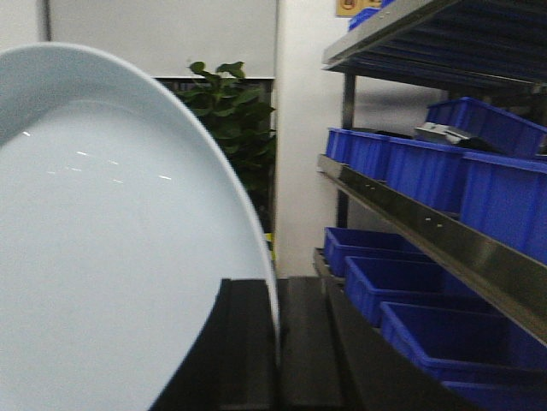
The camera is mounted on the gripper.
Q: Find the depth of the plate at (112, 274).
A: Approximately 160 millimetres.
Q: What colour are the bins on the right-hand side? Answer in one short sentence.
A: The bins are blue.
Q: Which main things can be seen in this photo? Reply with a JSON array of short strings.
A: ["smooth rounded object", "storage bins", "shelves", "leafy plant", "dark gripper fingers"]
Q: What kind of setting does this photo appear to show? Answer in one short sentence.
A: It appears to be an indoor storage or work area with shelving.
